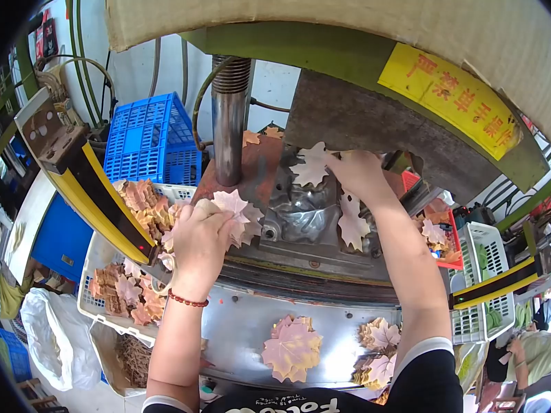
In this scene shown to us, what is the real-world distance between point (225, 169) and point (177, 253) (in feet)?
0.576

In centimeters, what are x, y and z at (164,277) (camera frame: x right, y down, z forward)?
(-20.2, 12.5, 32.8)

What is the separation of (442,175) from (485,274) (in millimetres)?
965

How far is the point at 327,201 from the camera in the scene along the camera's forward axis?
332 mm

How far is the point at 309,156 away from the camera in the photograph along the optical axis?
1.294ft

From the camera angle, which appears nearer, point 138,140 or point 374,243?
point 374,243

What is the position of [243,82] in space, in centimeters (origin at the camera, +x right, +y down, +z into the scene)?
(-4.4, -15.6, 23.4)

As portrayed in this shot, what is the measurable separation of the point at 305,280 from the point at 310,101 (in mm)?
334

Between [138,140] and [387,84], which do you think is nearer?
[387,84]

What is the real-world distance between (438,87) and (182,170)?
129.3cm

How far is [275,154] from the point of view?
0.458m

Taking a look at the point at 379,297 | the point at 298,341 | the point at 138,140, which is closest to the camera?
the point at 298,341

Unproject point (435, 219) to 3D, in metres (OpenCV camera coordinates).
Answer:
(0.484, 0.038, 0.510)

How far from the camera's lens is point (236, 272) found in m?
0.378

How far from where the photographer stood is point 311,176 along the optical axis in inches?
14.57

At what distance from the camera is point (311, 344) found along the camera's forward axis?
305 mm

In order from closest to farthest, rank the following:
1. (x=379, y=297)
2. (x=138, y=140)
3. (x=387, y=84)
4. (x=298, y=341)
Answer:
1. (x=387, y=84)
2. (x=298, y=341)
3. (x=379, y=297)
4. (x=138, y=140)

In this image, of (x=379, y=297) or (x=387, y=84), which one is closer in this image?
(x=387, y=84)

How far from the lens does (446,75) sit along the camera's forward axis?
0.067 metres

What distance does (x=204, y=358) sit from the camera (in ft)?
1.041

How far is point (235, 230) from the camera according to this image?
0.323m

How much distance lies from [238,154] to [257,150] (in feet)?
0.372

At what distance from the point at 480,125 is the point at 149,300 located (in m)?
0.683
